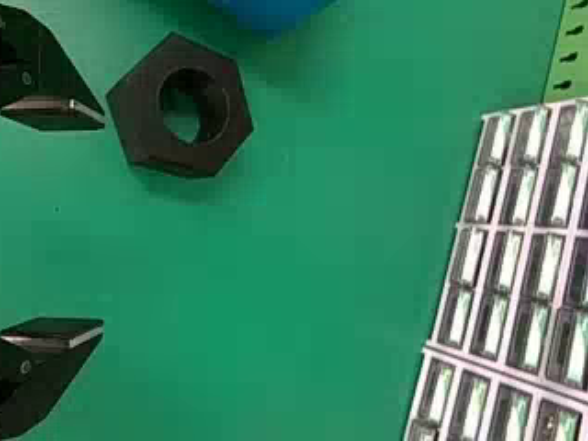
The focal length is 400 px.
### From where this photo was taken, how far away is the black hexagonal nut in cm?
24.9 cm

